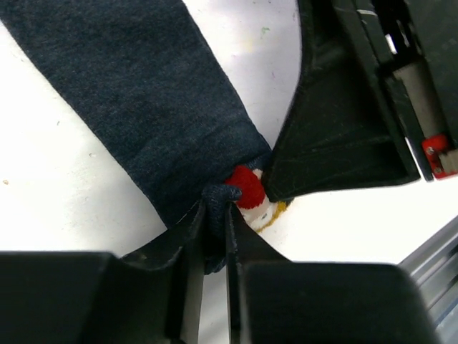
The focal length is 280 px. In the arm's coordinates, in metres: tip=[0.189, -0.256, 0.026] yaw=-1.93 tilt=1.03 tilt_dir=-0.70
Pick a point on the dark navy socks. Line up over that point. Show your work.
Dark navy socks: pixel (143, 93)
Going straight down, the gripper lands at: (216, 207)
Offset right in the image ≈ -0.037 m
Offset up in the image ≈ 0.059 m
Image right, in the arm's axes = (cos(yaw), sin(yaw)) = (cos(-1.93), sin(-1.93)) = (-0.352, -0.936)
Image up, in the arm's axes = (-sin(yaw), cos(yaw)) = (0.936, -0.352)
Move = offset right × image right + offset up × image up = -0.037 × (-0.352, -0.936) + 0.059 × (0.936, -0.352) = (0.068, 0.014) m
Goal = tip + move = (0.189, -0.256) + (0.068, 0.014) = (0.257, -0.242) m
Length of the move = √(0.068² + 0.014²) = 0.069 m
Already lined up (within 0.02 m)? 0.069 ≥ 0.02, so no
